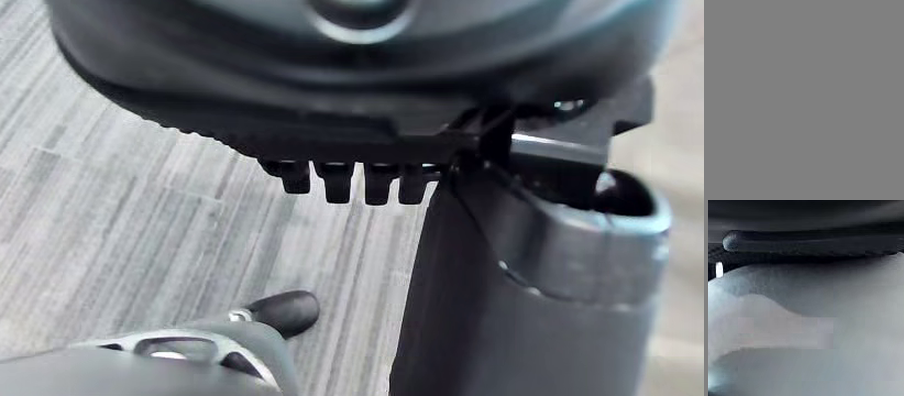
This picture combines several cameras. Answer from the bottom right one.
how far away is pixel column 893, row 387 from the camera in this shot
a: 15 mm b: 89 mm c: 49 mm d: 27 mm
b: 89 mm
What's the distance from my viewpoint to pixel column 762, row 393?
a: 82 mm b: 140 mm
a: 82 mm
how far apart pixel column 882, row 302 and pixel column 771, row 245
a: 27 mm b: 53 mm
b: 53 mm
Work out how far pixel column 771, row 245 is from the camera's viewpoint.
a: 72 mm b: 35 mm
a: 72 mm
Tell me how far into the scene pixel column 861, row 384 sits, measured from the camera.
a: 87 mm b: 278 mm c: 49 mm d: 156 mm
a: 87 mm
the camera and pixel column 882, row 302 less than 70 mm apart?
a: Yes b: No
b: No
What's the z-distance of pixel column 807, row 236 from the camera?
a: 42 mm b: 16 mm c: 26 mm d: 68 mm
d: 68 mm
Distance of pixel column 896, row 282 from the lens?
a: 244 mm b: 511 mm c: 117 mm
c: 117 mm
